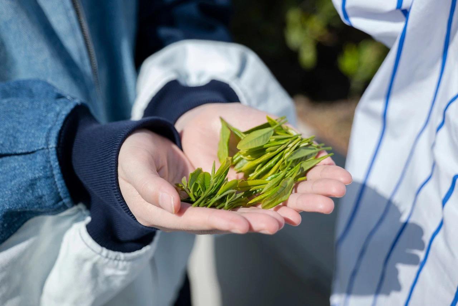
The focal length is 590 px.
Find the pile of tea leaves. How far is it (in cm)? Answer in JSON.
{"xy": [257, 164], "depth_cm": 50.2}
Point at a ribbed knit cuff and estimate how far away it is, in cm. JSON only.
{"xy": [101, 176], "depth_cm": 47.0}
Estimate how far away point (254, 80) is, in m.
0.60
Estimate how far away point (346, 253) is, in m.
0.54
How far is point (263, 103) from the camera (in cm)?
61.1
